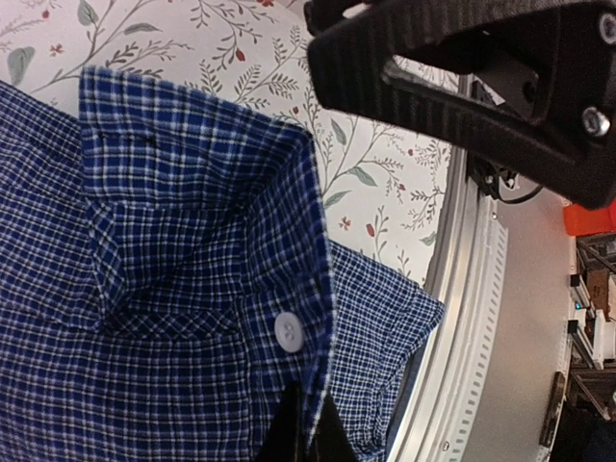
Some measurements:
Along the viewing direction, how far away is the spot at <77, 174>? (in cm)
14 cm or so.
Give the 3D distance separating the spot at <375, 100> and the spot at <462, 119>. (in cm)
Somewhere around 2 cm.
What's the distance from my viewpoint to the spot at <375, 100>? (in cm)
Roughly 6 cm from the viewpoint.
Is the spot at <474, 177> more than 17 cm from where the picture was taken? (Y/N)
Y.
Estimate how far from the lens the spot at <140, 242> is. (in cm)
Looks like 13 cm.
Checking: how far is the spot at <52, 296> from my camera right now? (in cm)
I'd estimate 12 cm.
